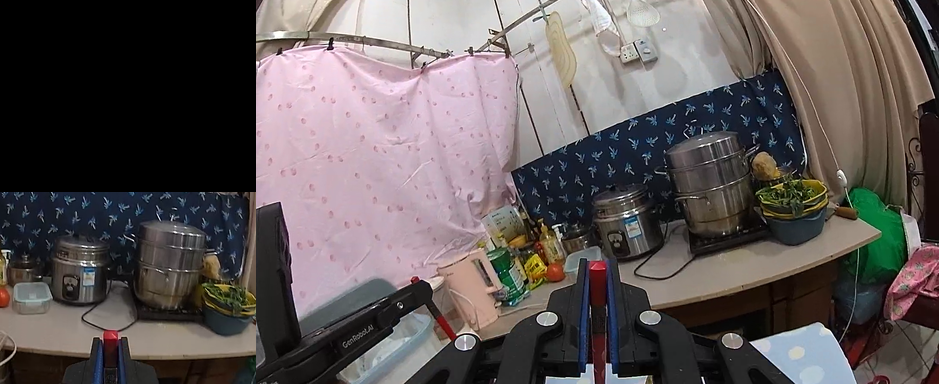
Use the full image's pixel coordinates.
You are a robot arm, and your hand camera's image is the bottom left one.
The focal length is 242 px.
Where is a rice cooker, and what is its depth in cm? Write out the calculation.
Pixel: (80, 275)
Endpoints: (51, 269), (107, 272)
Span in pixels = √((107 - 51)² + (272 - 269)²) = 56 px
Physical span ≈ 22.9 cm
Depth = focal length × physical span / span in pixels = 242 × 22.9 / 56 = 99.0 cm
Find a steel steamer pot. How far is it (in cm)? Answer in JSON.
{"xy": [169, 271], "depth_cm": 86.4}
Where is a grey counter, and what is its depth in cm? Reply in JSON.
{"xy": [189, 340], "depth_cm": 80.6}
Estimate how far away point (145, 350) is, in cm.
73.7
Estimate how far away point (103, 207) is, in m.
1.136
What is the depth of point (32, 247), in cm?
121.9
